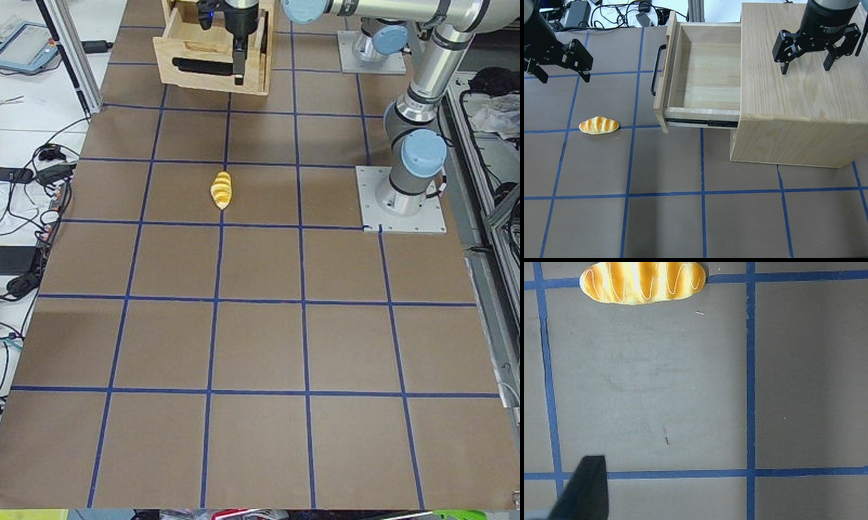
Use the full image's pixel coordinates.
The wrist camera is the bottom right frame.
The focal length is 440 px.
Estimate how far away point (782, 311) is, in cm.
50.5
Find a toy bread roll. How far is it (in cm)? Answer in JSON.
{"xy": [644, 277], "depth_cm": 46.9}
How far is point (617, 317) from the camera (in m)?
0.510
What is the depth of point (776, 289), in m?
0.499
